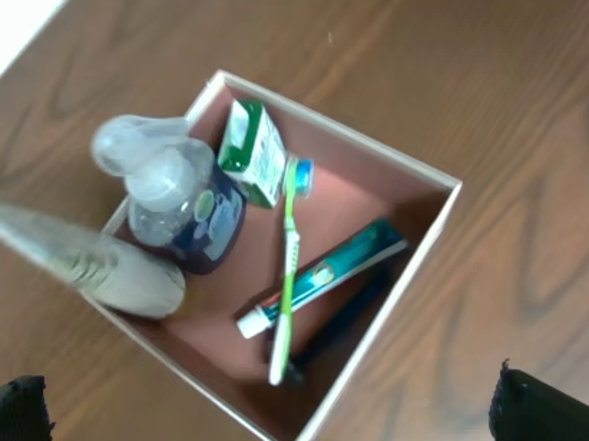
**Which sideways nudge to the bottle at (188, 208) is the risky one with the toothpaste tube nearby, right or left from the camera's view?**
right

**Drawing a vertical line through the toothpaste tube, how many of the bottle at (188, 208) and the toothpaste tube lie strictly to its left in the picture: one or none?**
one

